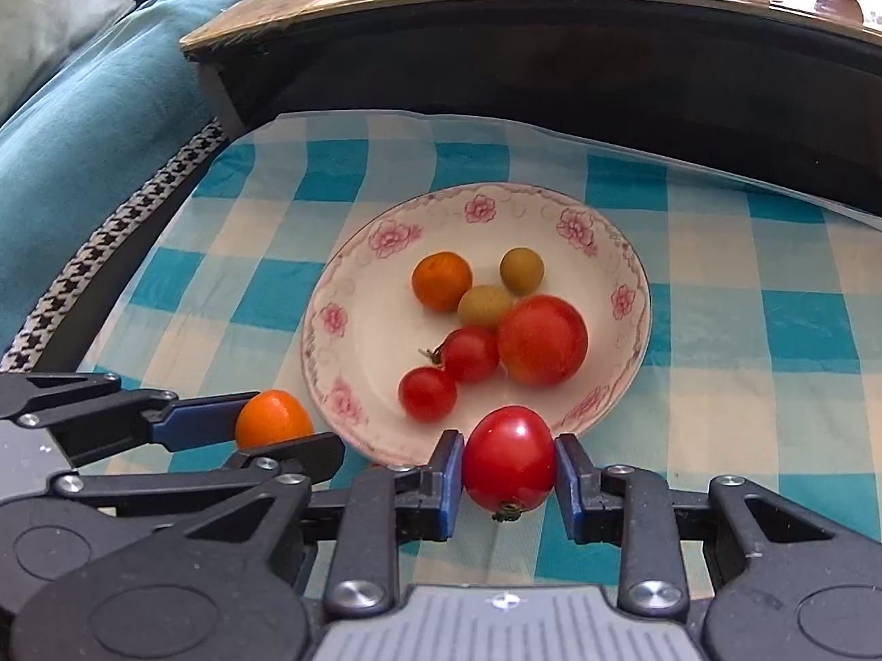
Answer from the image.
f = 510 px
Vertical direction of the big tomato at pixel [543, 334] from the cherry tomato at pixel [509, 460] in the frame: up
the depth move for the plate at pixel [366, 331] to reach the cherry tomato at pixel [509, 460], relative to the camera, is closer
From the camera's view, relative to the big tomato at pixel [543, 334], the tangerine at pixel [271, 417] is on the left.
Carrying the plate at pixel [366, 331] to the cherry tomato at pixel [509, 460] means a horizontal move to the right in the frame.
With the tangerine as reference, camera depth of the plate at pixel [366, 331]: farther.
